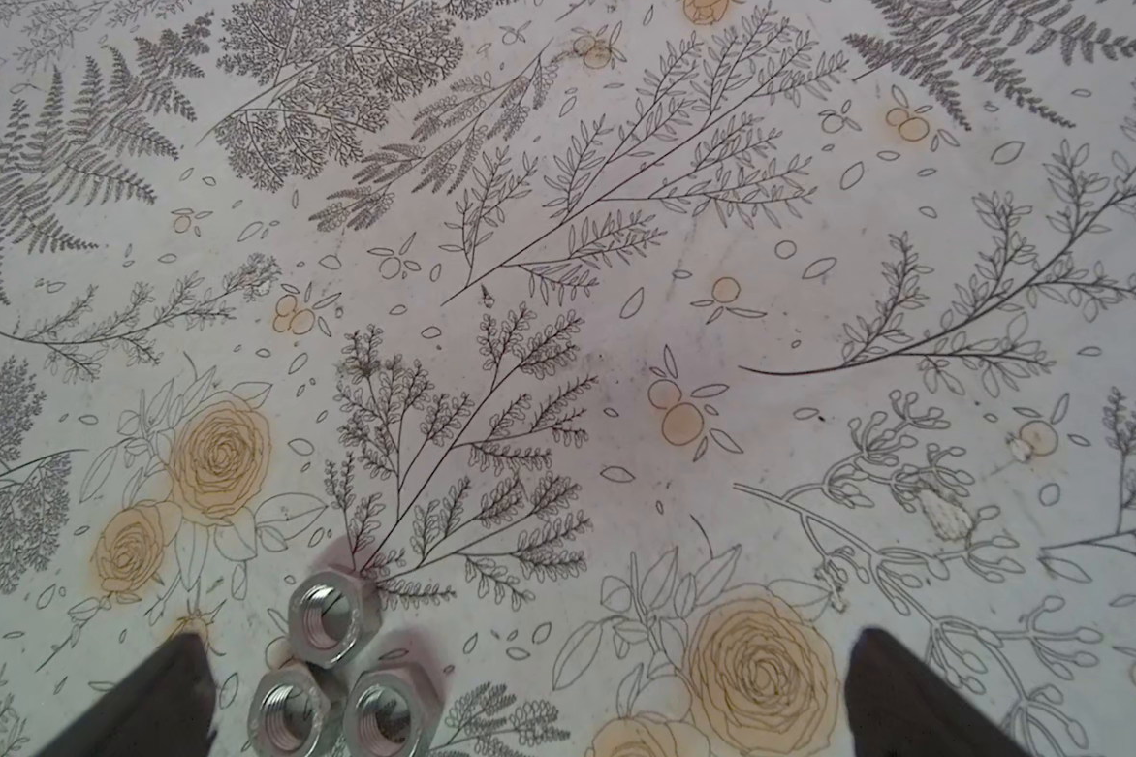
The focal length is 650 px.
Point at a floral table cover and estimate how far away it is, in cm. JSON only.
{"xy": [667, 191], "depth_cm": 22.5}
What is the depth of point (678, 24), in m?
0.245
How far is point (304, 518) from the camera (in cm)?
21.7
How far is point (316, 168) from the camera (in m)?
0.260
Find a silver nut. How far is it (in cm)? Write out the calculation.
Pixel: (389, 724)
Opposite edges: (349, 707), (436, 731)
Apparent size = √((436 - 349)² + (731 - 707)²) = 90 px
True size ≈ 2.6 cm
Depth = focal length · true size / apparent size = 650 · 2.6 / 90 = 18.8 cm
